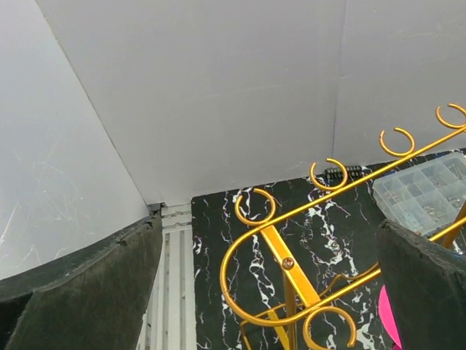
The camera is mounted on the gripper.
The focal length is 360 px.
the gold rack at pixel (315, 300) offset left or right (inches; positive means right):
1.3
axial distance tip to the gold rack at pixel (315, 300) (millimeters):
17
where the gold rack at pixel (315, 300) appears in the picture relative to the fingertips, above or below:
below
